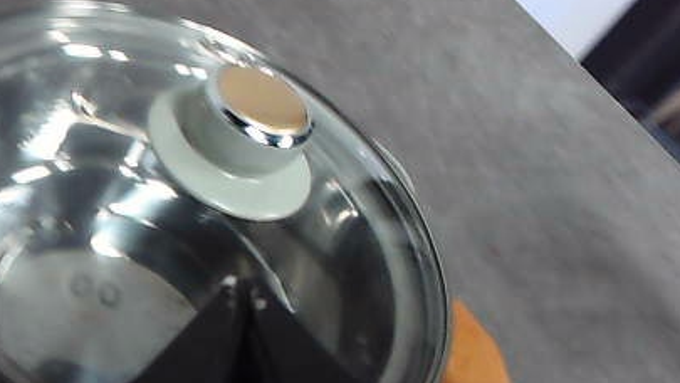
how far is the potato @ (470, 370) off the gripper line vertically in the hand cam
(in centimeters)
Should be 22.2 centimeters down.
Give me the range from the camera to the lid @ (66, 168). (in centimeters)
Roughly 38.8 centimeters.
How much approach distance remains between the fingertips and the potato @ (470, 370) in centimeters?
28.2 centimeters or so.
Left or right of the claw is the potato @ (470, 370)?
That's right.
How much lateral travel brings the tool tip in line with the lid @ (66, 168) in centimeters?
9.1 centimeters left, more or less.
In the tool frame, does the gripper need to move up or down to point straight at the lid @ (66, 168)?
Go down.
